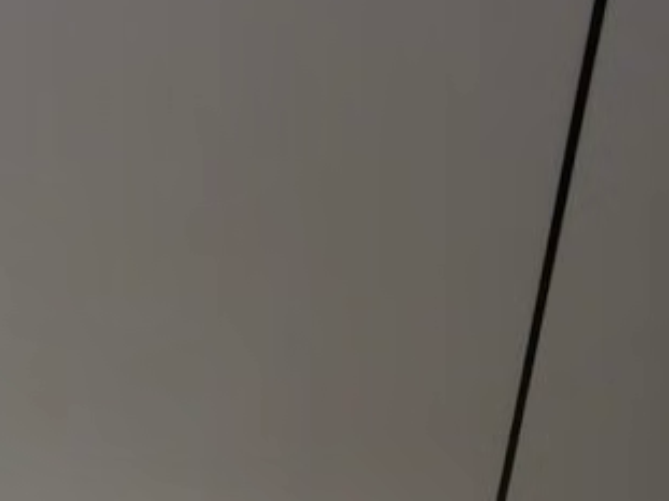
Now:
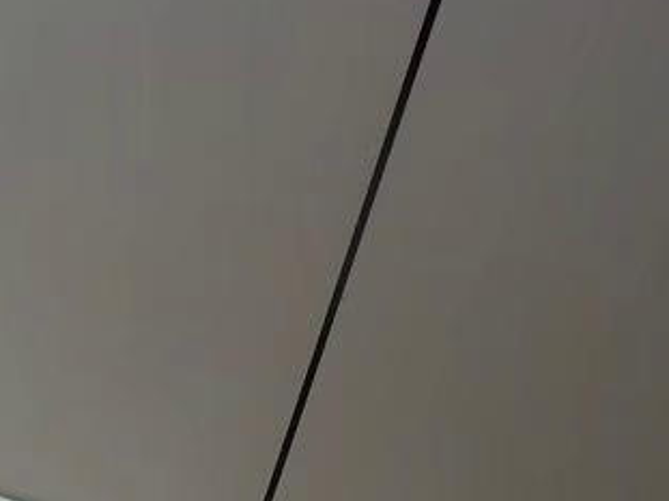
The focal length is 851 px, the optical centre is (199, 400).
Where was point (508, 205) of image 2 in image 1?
out of view
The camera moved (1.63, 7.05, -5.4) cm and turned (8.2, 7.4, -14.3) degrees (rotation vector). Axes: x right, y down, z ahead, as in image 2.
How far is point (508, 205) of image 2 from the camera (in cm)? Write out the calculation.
Same point in image 1: out of view, so can't triangulate
Depth ≈ 37.5 cm
